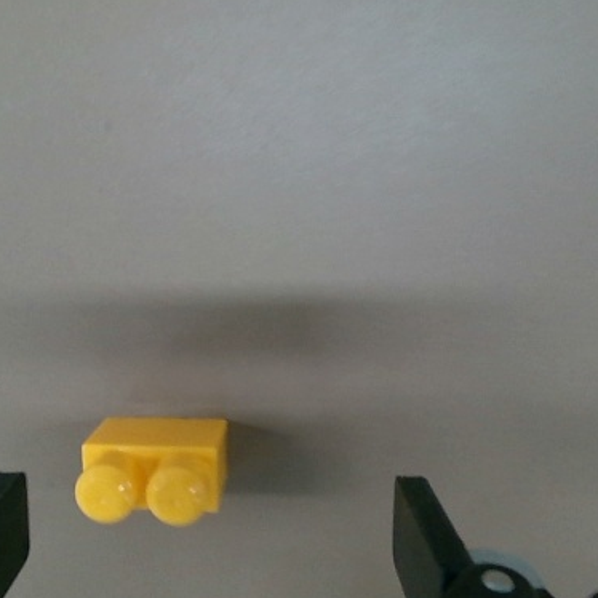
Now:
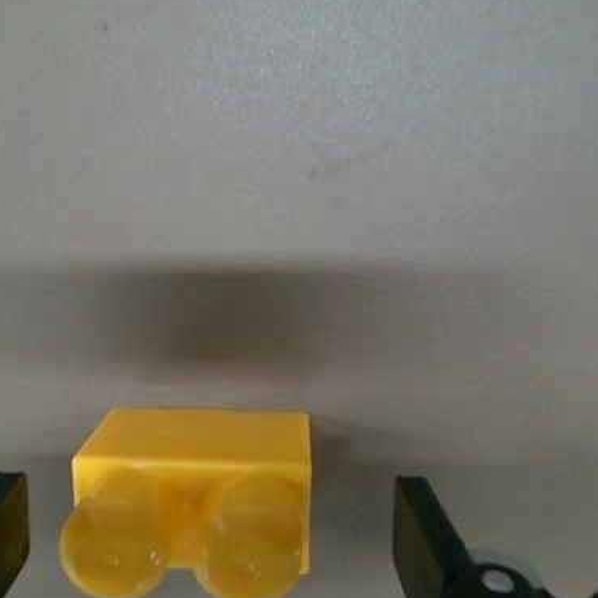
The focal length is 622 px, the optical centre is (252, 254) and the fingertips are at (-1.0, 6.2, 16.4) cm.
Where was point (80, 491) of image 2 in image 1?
[87, 463]
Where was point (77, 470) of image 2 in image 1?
[85, 451]
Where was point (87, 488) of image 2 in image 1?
[91, 461]
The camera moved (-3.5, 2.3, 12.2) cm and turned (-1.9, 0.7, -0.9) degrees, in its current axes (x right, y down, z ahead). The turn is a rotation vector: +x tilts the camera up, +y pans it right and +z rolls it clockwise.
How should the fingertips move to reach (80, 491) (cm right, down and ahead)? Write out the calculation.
Same point in image 1: (87, 463)
Lens distortion: small
With the camera's turn undone = (87, 463) rotated by (1.9, -0.7, 0.9) degrees = (78, 438)
Shift in y = 438 − 491 = -53 px
Pixels from centre = 438 − 254 = 184 px
Depth = (focal length × move down − pixels from centre × move ahead) / shift = (622 × 2.3 − 184 × 12.2) / (-53) = (1430.6 − 2244.8) / (-53) = -814.2 / (-53) = 15.4 cm
Right of the camera = (x − centre x) × depth / focal length = (80 − 252) × 15.4 / 622 = -4.3 cm
Down from the camera = (y − centre y) × depth / focal length = (491 − 254) × 15.4 / 622 = 5.9 cm
From the fingertips = (right, down, depth) − fingertips = (-4.3, 5.9, 15.4) − (-1.0, 6.2, 16.4) = (-3.3, -0.3, -1.0) cm
Would closing now pinch that exact spot? maybe
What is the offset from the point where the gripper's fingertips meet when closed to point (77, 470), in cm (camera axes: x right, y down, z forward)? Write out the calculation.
Same point in image 1: (85, 451)
Lens distortion: small
With the camera's turn undone = (85, 451) rotated by (1.9, -0.7, 0.9) degrees = (76, 426)
Shift in y = 426 − 470 = -44 px
Pixels from centre = 426 − 254 = 172 px
Depth = (focal length × move down − pixels from centre × move ahead) / shift = (622 × 2.3 − 172 × 12.2) / (-44) = (1430.6 − 2098.4) / (-44) = -667.8 / (-44) = 15.2 cm
Right of the camera = (x − centre x) × depth / focal length = (77 − 252) × 15.2 / 622 = -4.3 cm
Down from the camera = (y − centre y) × depth / focal length = (470 − 254) × 15.2 / 622 = 5.3 cm
From the fingertips = (right, down, depth) − fingertips = (-4.3, 5.3, 15.2) − (-1.0, 6.2, 16.4) = (-3.3, -0.9, -1.2) cm
Would closing now pinch that exact spot? maybe
